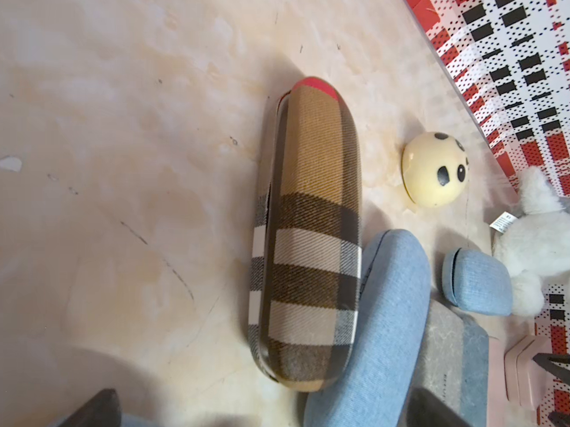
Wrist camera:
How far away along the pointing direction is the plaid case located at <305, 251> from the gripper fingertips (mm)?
60
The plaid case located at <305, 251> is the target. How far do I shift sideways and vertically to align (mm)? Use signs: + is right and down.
[21, -19]
